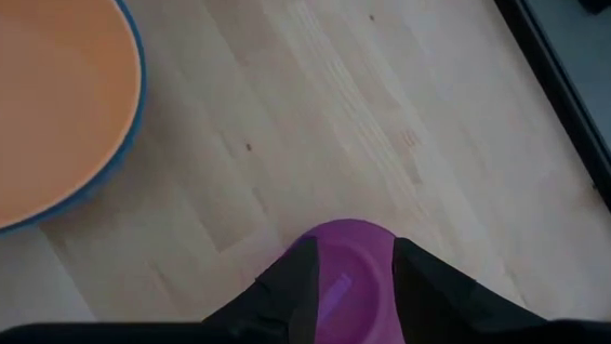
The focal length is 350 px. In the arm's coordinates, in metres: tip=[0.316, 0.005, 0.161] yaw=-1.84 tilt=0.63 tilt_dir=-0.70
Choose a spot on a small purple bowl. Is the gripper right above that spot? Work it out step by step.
Small purple bowl: at (346, 305)
Where the gripper would land: (265, 260)
Offset right in the image ≈ 0.067 m
Offset up in the image ≈ -0.035 m
Image right, in the arm's axes = (cos(yaw), sin(yaw)) = (cos(-1.84), sin(-1.84)) = (-0.266, -0.964)
Image up, in the arm's axes = (-sin(yaw), cos(yaw)) = (0.964, -0.266)
Move = offset right · image right + offset up · image up = 0.067 · (-0.266, -0.964) + (-0.035) · (0.964, -0.266) = (-0.052, -0.055) m
New position = tip + move = (0.316, 0.005) + (-0.052, -0.055) = (0.264, -0.050) m
Distance to move = √((-0.052)² + (-0.055)²) = 0.076 m
Lined up (within 0.02 m)? 0.076 ≥ 0.02, so no
